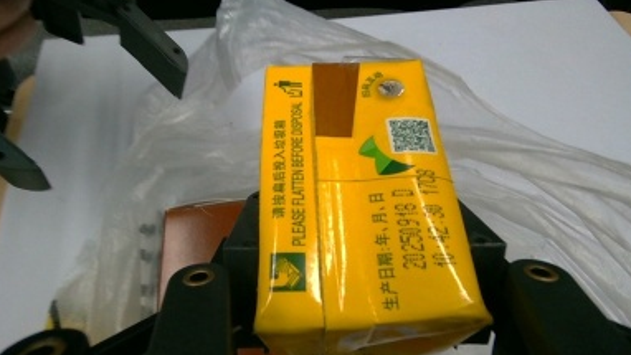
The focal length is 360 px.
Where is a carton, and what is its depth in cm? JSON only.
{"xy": [365, 213], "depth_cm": 6.3}
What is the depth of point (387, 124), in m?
0.07
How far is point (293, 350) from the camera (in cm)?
6.7
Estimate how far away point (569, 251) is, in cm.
21.9
